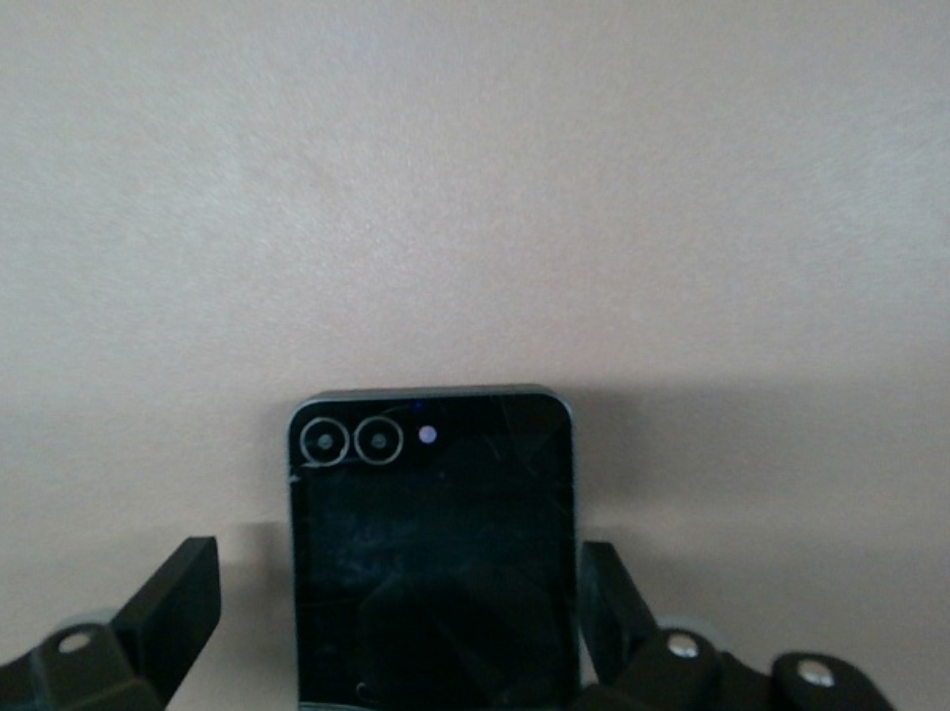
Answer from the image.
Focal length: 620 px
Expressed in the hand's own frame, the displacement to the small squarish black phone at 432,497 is 0.008 m to the right, 0.021 m up and 0.011 m back.
